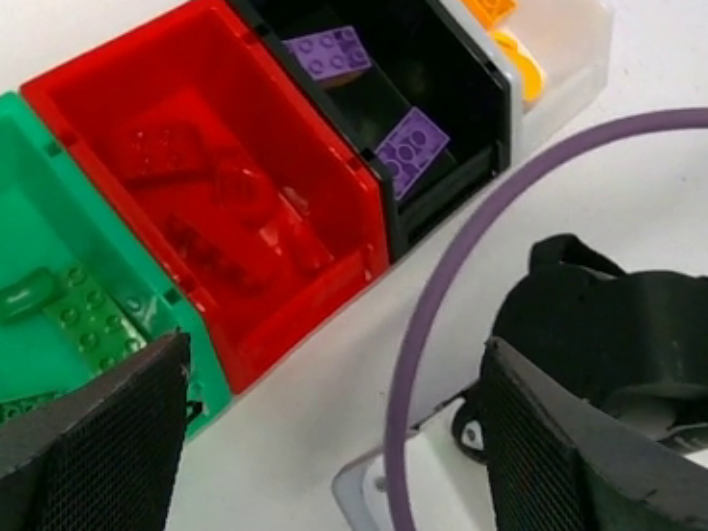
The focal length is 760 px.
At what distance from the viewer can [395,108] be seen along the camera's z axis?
51.5 centimetres

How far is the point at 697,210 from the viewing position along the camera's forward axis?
1.946ft

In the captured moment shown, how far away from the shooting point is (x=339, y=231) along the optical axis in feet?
1.446

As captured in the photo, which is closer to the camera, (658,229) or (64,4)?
(64,4)

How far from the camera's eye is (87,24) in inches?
18.11

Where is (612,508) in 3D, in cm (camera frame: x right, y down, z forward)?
(2.5, 2.3, 7.1)

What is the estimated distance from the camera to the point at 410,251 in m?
0.486

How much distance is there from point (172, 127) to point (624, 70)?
379 millimetres

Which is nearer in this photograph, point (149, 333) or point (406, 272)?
point (149, 333)

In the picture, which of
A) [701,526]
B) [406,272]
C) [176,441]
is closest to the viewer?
[701,526]

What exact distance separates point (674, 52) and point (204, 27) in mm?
427

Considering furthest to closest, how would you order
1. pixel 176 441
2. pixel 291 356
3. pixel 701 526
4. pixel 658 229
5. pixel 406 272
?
pixel 658 229 > pixel 406 272 > pixel 291 356 > pixel 176 441 > pixel 701 526

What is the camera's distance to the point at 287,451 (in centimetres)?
42.4

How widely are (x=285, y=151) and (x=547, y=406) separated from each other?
34.6cm

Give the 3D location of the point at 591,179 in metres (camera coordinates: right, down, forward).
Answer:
(0.179, -0.064, 0.564)

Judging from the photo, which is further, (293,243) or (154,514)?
(293,243)

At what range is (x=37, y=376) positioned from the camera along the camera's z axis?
15.30 inches

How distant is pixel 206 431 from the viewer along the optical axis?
412 mm

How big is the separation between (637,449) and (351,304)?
0.373 m

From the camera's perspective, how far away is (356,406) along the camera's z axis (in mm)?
446

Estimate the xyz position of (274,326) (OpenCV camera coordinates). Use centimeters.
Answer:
(-4.2, 3.2, 39.7)

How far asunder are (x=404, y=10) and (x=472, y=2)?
0.092 meters
